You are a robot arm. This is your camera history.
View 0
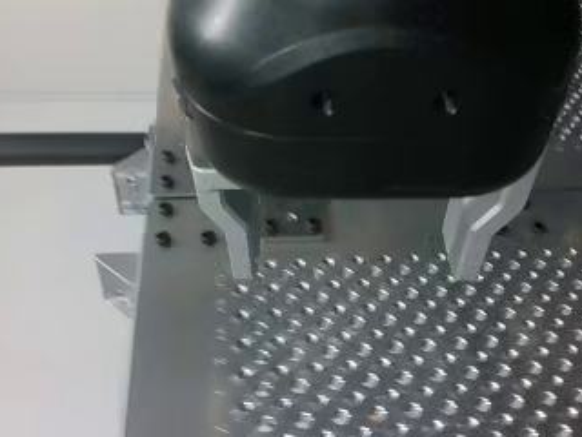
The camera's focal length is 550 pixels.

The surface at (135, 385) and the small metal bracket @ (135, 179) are 197 millimeters apart.
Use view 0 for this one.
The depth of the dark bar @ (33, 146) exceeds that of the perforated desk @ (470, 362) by 170 millimeters.
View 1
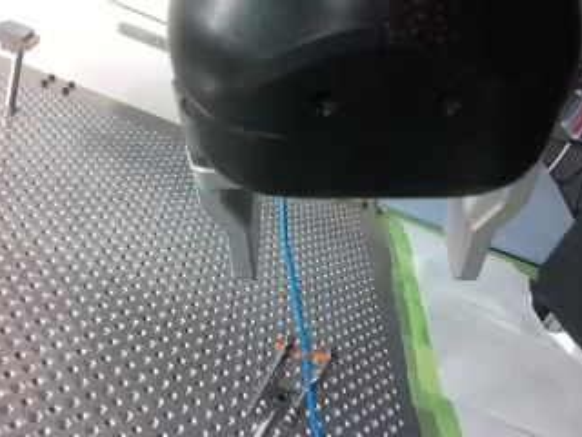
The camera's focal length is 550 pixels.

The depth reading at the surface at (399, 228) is 927 millimeters.
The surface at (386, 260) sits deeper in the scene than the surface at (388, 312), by 111 millimeters.
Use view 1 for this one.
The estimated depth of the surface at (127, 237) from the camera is 612 millimeters.
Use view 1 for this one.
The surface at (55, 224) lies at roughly 584 millimeters from the camera.
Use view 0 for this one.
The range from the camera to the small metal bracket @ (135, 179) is 448 millimeters.
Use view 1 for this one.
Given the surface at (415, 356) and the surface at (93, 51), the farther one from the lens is the surface at (93, 51).
